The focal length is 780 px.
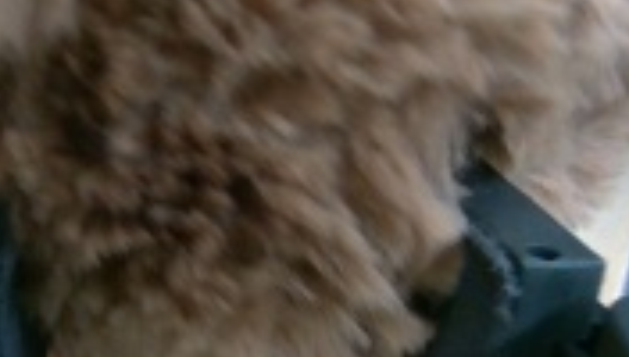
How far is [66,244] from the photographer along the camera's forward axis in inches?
3.30

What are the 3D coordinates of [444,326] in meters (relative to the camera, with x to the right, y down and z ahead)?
(0.015, 0.018, 0.095)

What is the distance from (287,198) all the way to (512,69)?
0.029m

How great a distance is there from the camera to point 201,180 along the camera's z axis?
8.2 cm

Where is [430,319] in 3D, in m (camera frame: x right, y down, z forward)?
(0.013, 0.017, 0.096)

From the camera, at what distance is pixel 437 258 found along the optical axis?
0.091m

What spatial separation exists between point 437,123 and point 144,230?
0.034m

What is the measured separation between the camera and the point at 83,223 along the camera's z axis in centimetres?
8.3

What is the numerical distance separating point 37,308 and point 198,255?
0.073 ft

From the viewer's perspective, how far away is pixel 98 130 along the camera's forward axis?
0.261 ft

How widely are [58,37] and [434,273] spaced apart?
49 millimetres

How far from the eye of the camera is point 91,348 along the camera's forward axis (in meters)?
0.091

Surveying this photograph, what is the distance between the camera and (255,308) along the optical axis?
0.288 feet

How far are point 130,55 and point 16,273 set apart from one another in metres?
0.029

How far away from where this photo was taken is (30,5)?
74mm

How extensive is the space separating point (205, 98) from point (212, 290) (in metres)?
0.022

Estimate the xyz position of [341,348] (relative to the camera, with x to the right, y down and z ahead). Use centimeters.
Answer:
(0.3, 2.0, 9.3)

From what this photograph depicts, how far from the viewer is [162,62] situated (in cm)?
7.8
